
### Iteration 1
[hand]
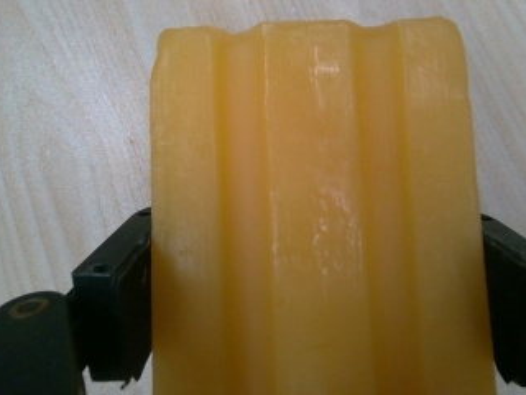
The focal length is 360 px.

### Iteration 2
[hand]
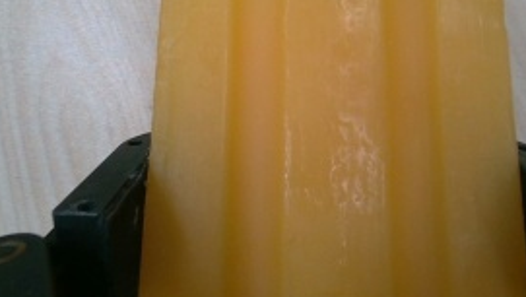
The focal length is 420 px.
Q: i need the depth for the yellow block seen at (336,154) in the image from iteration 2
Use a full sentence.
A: The yellow block seen at (336,154) in the image from iteration 2 sits 7.5 centimetres from the camera.
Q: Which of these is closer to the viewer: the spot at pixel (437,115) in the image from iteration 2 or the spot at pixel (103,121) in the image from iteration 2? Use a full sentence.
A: Of the spot at pixel (437,115) in the image from iteration 2 and the spot at pixel (103,121) in the image from iteration 2, the lower depth value goes to the spot at pixel (437,115) in the image from iteration 2.
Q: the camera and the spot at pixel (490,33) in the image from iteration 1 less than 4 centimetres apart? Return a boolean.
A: False
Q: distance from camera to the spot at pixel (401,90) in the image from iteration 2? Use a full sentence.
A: The spot at pixel (401,90) in the image from iteration 2 is at a depth of 7.6 centimetres.
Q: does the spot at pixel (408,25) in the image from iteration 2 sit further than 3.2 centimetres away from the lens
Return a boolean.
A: True
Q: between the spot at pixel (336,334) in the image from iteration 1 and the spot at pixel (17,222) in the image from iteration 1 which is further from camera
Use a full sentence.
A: Measured from the camera, the farther of the spot at pixel (336,334) in the image from iteration 1 and the spot at pixel (17,222) in the image from iteration 1 is the spot at pixel (17,222) in the image from iteration 1.
